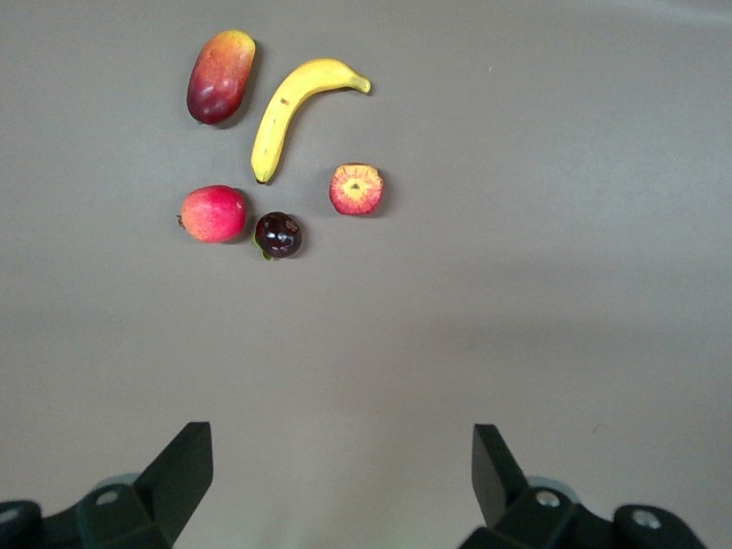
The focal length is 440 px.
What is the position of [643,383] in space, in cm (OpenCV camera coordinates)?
(39.2, 15.0, 63.0)

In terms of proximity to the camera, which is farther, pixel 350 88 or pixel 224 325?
pixel 224 325

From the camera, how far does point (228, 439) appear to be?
2.170 feet

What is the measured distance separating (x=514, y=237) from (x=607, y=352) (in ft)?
0.70

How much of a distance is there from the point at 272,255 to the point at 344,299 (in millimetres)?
118

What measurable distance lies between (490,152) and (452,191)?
0.07 meters

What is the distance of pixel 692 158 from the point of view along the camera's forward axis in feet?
1.91

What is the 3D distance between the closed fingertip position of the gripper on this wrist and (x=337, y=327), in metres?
0.47

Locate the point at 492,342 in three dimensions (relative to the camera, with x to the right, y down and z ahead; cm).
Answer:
(17.4, 8.9, 62.7)

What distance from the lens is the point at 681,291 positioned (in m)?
0.61

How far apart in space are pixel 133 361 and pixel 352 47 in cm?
53.9

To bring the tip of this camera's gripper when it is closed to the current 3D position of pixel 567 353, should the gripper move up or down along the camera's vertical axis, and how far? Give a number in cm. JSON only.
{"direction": "down", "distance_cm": 4.4}

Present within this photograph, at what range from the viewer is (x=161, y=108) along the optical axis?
1.942 ft

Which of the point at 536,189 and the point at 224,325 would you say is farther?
the point at 224,325

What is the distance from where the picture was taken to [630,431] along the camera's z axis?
64.1 centimetres

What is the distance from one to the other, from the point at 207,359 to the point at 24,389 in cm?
28.5

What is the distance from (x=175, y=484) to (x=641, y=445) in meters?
0.71

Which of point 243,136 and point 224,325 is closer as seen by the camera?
point 243,136

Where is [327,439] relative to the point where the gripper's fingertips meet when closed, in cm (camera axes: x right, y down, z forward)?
(-5.2, 17.6, 49.2)

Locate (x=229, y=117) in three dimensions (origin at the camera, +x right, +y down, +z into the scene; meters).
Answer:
(-0.180, -0.208, 0.567)

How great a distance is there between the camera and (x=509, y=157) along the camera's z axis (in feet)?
1.93

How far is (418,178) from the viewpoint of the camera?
59.7 centimetres

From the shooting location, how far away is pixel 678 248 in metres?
0.60

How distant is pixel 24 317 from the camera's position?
25.21 inches

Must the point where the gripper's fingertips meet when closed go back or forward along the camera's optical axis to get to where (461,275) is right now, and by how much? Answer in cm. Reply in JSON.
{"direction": "forward", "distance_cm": 45.0}
